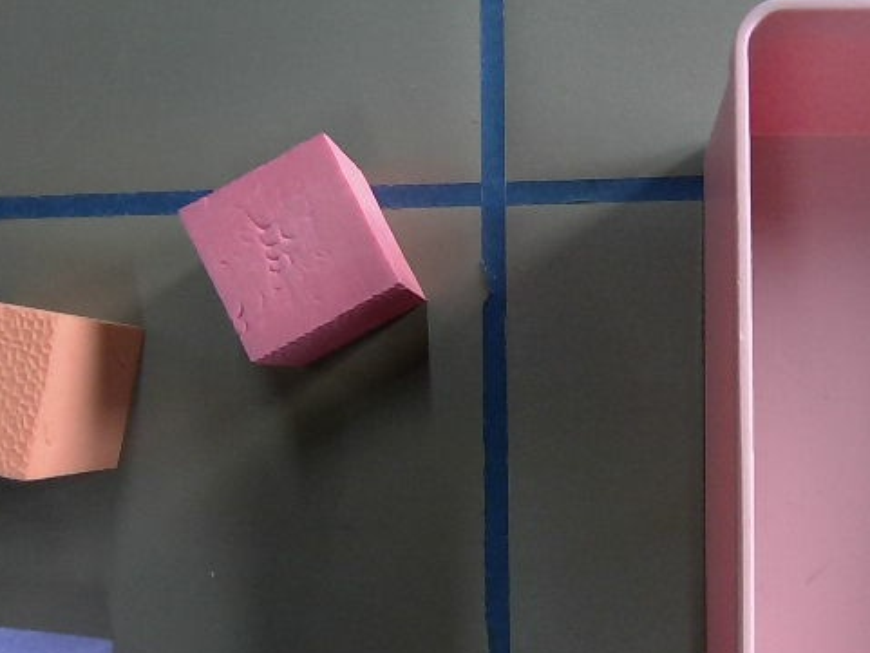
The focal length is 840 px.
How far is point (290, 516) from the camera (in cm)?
34.9
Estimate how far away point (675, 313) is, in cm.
34.5
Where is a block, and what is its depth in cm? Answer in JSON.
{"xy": [310, 272], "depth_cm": 29.6}
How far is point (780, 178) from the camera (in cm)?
34.3
